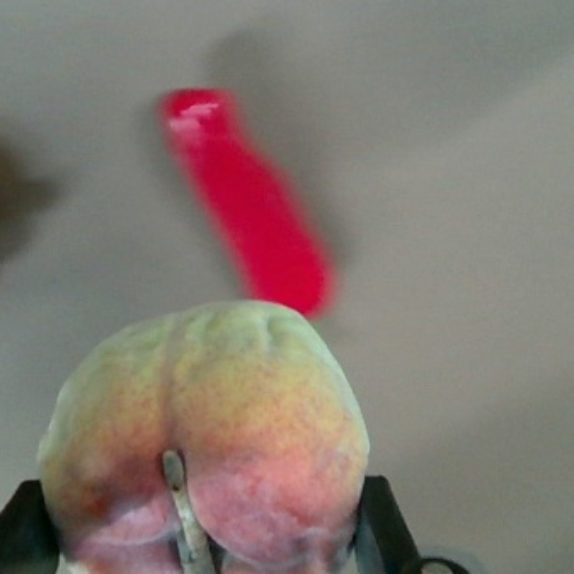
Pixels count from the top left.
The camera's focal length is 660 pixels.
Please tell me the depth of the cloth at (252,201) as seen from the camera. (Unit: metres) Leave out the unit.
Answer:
0.285
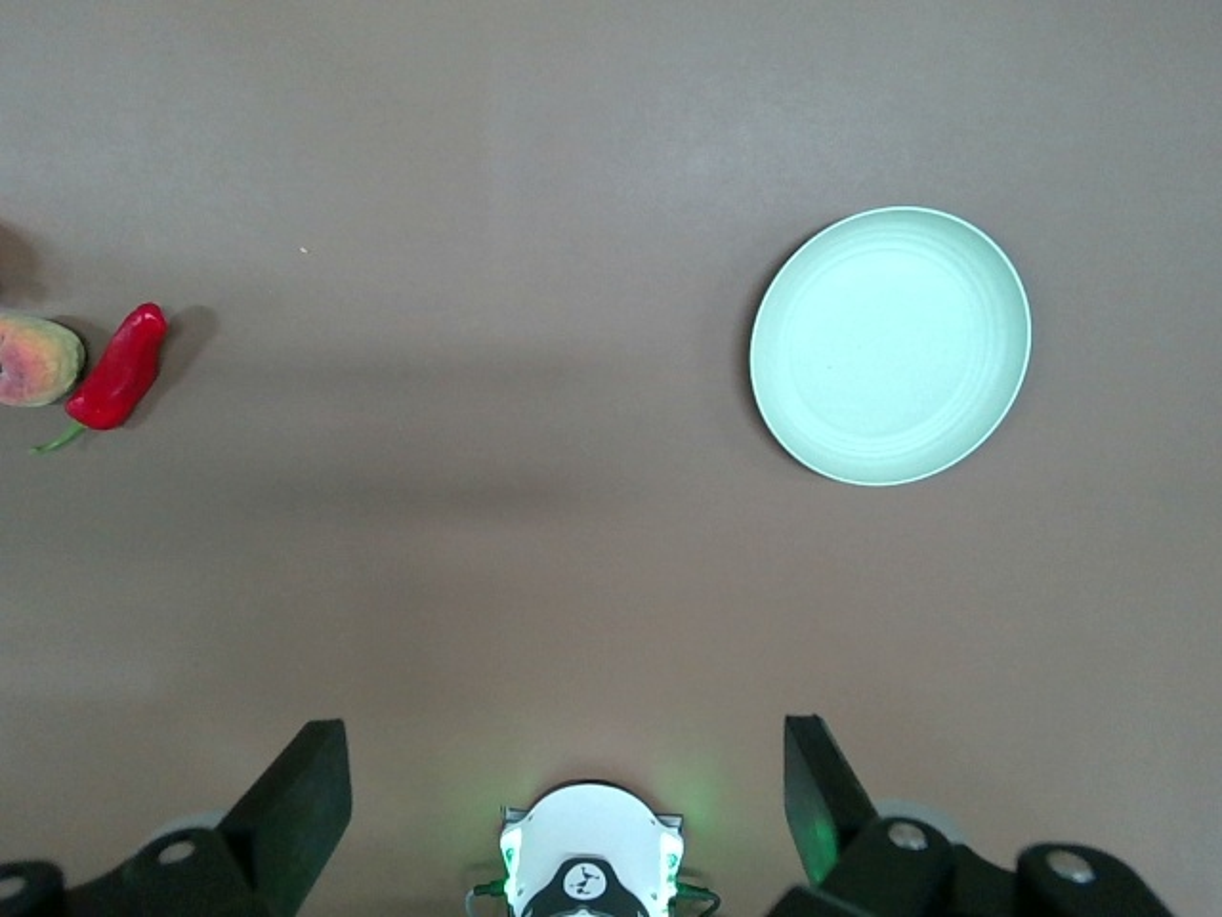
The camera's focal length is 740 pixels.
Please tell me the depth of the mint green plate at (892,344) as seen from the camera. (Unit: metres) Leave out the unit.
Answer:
0.606
